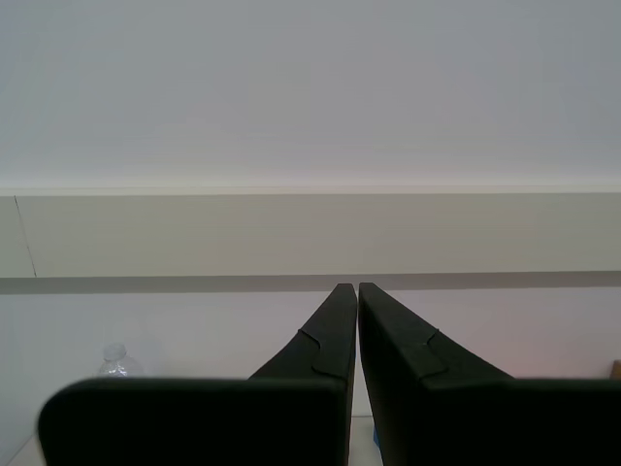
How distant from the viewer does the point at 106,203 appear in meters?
0.522

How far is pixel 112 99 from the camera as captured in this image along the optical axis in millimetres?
498

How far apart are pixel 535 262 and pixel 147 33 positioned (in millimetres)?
613

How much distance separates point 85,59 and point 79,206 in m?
0.192

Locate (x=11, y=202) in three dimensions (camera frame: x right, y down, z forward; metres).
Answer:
(-0.412, -0.041, 0.519)

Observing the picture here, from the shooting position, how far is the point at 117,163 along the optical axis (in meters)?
0.526

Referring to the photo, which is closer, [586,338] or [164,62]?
[164,62]

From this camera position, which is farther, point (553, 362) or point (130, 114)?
point (553, 362)

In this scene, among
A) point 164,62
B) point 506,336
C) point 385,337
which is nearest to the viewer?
point 385,337

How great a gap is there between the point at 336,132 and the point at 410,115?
102 mm

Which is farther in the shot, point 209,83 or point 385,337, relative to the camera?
point 209,83

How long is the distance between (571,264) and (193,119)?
0.576 metres

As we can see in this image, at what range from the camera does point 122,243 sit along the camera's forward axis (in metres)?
0.542

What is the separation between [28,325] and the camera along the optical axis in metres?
0.614

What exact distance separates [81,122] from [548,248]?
67.3 centimetres

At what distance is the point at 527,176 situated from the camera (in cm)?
53.5

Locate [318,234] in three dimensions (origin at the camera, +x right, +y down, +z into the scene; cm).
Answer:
(1.2, 0.3, 53.9)

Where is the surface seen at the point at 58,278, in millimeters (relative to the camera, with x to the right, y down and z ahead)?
(-392, 72, 587)

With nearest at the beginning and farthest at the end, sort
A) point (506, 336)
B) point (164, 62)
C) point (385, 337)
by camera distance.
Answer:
point (385, 337)
point (164, 62)
point (506, 336)

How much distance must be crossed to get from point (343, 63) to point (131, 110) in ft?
0.939

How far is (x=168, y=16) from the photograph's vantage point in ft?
1.529

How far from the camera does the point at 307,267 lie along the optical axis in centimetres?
55.6

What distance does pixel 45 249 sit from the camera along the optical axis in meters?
0.545
